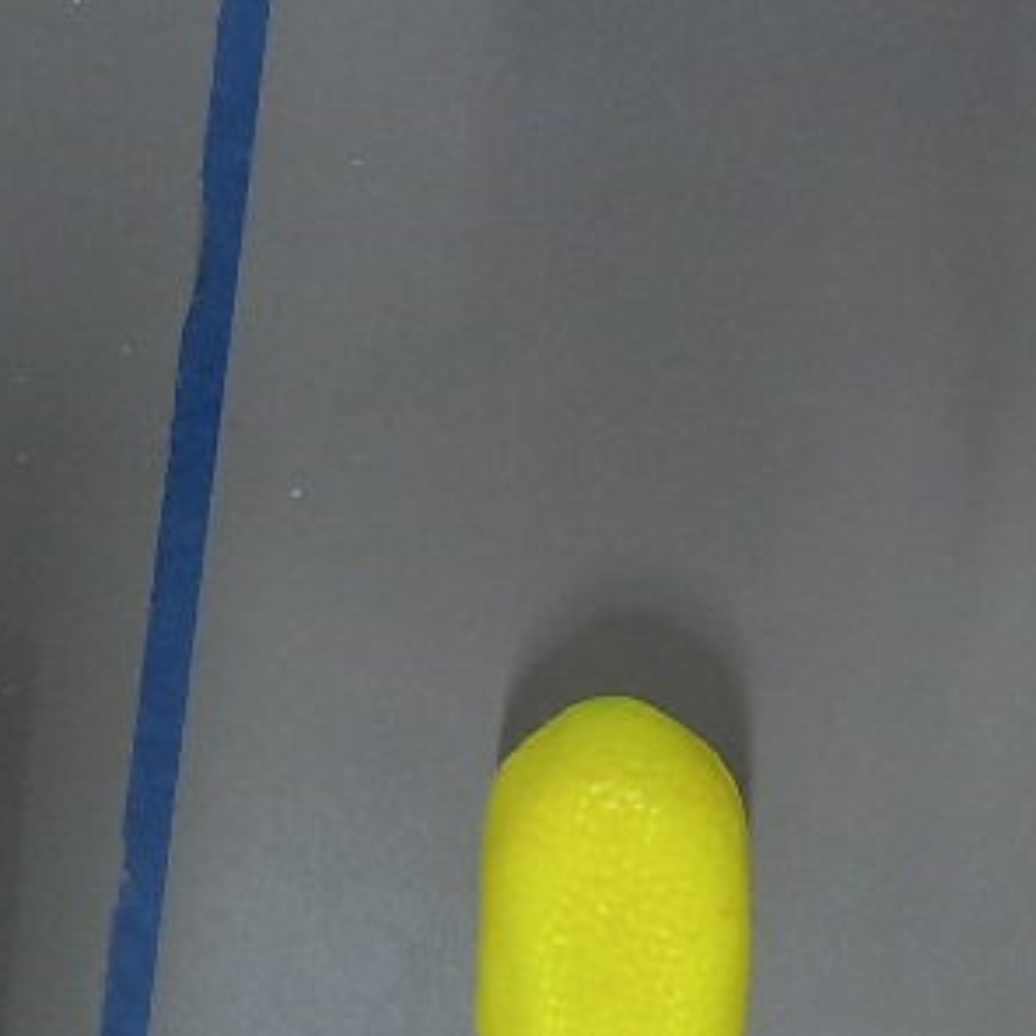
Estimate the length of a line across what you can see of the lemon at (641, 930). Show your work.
True size ≈ 4.8 cm
Endpoints: (480, 921), (745, 936)
Apparent size = √((745 − 480)² + (936 − 921)²) = 265 px
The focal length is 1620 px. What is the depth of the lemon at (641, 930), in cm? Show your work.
Distance = focal length × true size ÷ apparent size = 1620 × 4.8 ÷ 265 = 29.3 cm
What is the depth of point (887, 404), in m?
0.33
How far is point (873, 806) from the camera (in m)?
0.33
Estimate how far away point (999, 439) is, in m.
0.33
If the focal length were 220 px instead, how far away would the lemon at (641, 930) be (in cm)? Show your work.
Distance = focal length × true size ÷ apparent size = 220 × 4.8 ÷ 265 = 4.0 cm
